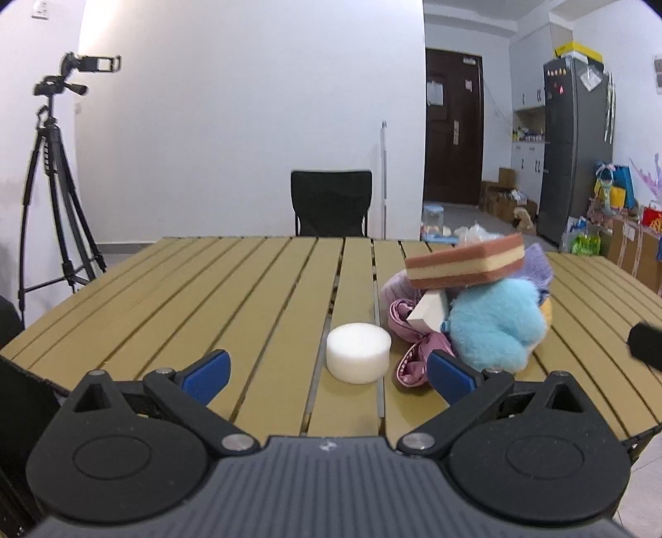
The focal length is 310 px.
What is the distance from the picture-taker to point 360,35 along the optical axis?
1.40 m

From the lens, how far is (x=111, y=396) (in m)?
0.07

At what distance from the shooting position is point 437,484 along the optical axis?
0.04 m

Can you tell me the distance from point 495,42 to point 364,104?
3.35 metres

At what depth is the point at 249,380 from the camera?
272 millimetres

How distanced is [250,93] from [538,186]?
125.31 inches

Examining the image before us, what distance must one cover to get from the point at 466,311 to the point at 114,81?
2.72m

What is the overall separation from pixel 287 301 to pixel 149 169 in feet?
6.77

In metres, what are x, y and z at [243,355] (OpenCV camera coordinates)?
(-0.091, 0.081, 0.305)

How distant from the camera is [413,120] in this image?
1583 mm

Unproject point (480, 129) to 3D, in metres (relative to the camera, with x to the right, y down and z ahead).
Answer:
(2.028, -1.997, 3.473)

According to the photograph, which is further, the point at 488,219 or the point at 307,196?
the point at 488,219

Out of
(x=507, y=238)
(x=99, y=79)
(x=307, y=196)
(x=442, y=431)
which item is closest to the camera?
(x=442, y=431)

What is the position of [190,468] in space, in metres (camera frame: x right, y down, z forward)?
(-0.027, 0.037, 0.047)

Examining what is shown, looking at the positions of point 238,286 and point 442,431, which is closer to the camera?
point 442,431

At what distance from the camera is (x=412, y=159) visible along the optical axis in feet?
5.49

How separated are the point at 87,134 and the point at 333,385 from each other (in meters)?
2.86

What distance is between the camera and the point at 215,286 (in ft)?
1.51

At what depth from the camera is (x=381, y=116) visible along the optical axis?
159.8cm

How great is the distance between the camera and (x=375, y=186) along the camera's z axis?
1.77 meters

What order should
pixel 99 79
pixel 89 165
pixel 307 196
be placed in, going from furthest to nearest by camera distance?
pixel 89 165 > pixel 99 79 > pixel 307 196

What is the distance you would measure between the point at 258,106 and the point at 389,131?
80.1cm
